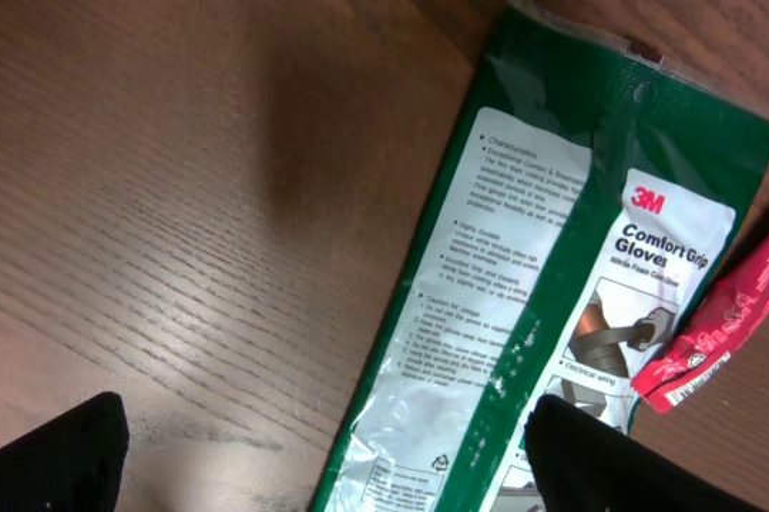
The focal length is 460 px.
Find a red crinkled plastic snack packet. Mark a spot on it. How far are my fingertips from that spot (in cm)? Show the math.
Where the fingertips would meet: at (319, 420), depth ≈ 9.5 cm
Red crinkled plastic snack packet: at (734, 312), depth ≈ 20.1 cm
Ahead = object depth - fingertip depth = 20.1 - 9.5 = 10.6 cm
Right of the fingertips ≈ 18.1 cm
Down from the fingertips ≈ -0.9 cm
Straight-line distance = sqrt(ahead^2 + right^2 + down^2) = sqrt(10.6^2 + 18.1^2 + (-0.9)^2) = 21.0 cm
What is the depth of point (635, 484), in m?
0.062
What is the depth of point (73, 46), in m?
0.178
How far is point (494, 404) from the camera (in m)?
0.208
